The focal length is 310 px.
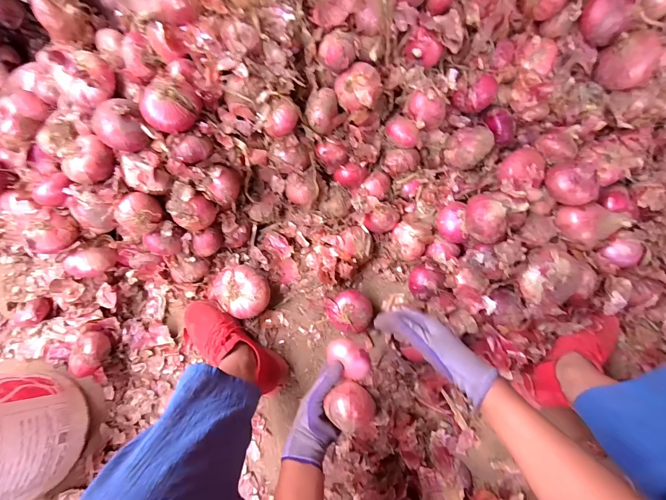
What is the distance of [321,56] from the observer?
22.18 inches

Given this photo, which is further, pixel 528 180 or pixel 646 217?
pixel 646 217

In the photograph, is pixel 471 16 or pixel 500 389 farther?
pixel 471 16

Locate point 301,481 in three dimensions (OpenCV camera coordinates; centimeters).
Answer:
(-3.6, 26.7, 35.6)

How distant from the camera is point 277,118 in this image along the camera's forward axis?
550 mm

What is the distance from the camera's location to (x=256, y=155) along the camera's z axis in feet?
1.875

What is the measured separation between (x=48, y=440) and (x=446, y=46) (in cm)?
99.9

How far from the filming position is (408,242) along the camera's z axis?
62.9 cm

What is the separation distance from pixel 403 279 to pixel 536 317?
263mm

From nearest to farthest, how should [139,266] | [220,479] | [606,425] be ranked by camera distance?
[220,479]
[606,425]
[139,266]

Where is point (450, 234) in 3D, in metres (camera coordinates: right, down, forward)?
(0.235, -0.031, 0.614)

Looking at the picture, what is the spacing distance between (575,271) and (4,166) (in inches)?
44.26

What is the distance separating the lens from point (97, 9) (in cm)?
67.1

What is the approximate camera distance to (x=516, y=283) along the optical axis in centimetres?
58.4

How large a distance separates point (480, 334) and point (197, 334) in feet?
1.833

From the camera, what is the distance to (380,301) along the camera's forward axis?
2.180 ft

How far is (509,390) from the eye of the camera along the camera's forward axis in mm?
355

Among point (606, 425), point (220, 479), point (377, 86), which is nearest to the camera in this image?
point (220, 479)

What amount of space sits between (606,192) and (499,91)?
0.310 m

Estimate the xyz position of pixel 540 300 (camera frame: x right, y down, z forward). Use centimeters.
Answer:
(37.8, 9.1, 56.1)

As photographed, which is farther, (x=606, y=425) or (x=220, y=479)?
(x=606, y=425)

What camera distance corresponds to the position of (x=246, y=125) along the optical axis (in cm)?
54.5

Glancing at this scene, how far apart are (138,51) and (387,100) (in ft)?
1.528
